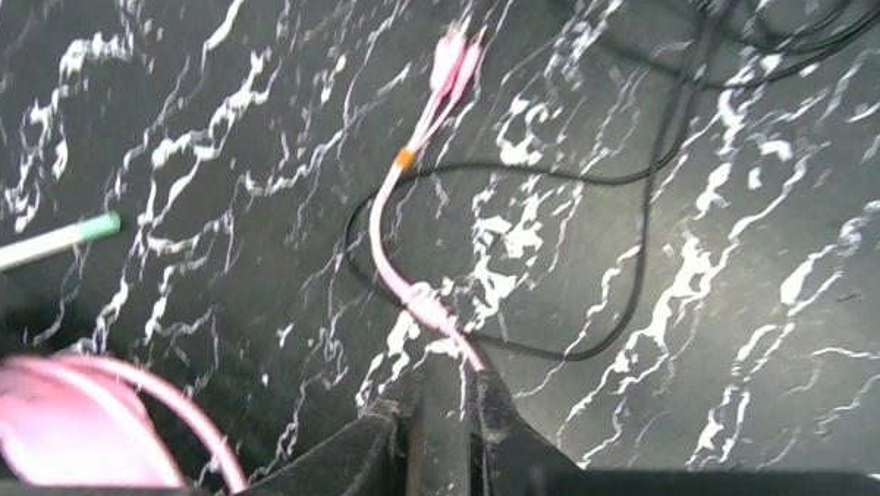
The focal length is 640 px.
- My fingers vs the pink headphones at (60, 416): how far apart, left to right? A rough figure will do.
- left by 0.14 m
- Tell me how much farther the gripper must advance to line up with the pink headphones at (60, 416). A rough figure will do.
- about 0.03 m
